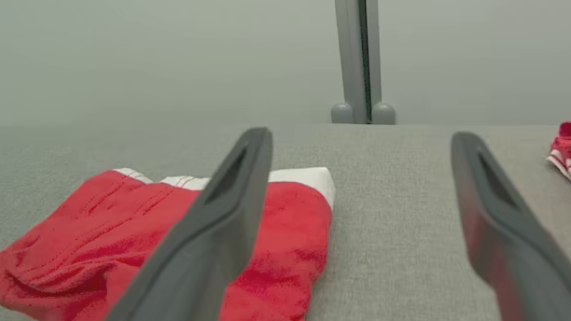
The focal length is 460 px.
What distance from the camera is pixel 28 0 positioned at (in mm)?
848

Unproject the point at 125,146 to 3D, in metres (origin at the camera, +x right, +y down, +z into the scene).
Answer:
(-0.163, -0.017, 0.511)

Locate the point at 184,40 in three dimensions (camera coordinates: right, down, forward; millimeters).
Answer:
(-168, -204, 796)

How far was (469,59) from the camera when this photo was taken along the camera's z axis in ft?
2.175

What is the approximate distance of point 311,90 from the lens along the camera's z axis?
77.7cm

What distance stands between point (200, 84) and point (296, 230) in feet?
1.979

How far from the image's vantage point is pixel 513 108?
68.4 centimetres

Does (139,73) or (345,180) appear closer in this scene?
(345,180)

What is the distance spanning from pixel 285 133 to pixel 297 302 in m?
0.243

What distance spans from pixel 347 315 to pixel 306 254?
0.141 feet

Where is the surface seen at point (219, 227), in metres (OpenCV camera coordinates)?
(-0.011, 0.011, 0.083)

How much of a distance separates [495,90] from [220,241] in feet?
2.287

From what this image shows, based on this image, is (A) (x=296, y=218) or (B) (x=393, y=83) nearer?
(A) (x=296, y=218)

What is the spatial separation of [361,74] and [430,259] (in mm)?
491

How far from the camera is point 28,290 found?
0.248 m

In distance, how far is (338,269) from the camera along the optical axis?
0.301 metres

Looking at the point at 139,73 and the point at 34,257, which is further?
the point at 139,73

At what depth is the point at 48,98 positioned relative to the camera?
0.966 metres

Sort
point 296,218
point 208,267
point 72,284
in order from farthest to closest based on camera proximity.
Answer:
point 296,218 > point 72,284 > point 208,267

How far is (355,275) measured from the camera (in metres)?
0.295

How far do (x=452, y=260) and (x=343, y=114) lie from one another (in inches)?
20.01

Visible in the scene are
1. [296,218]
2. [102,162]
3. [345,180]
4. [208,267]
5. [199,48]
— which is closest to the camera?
[208,267]

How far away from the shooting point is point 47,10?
0.850 m
